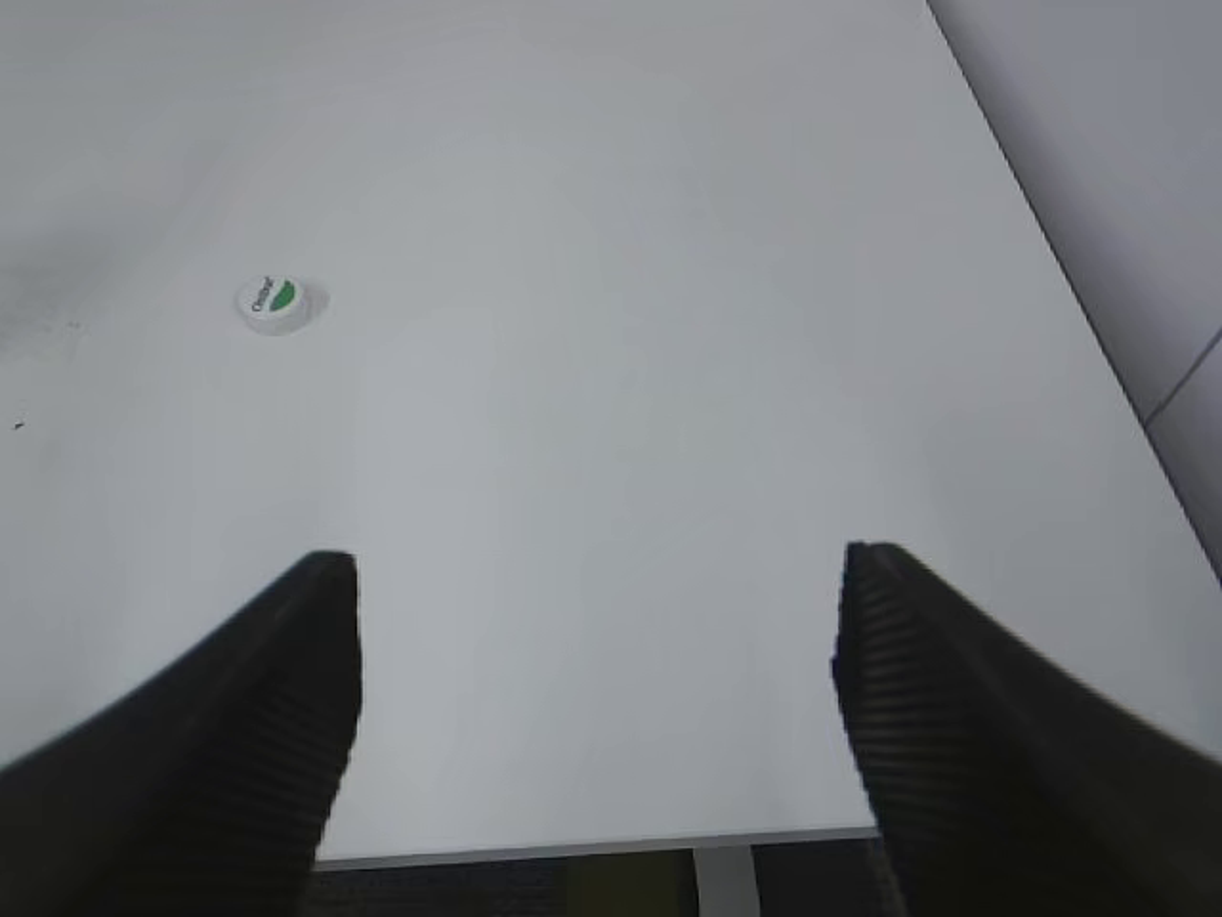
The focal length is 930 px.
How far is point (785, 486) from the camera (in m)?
0.405
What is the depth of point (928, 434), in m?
0.424
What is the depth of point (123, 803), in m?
0.068
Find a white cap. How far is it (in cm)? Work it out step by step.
Location: (273, 304)
Opposite edges: (235, 304), (308, 304)
Size in the image = 308 - 235 = 73 px
True size ~ 3.3 cm
Depth = focal length * true size / size in the image = 930 * 3.3 / 73 = 42.0 cm
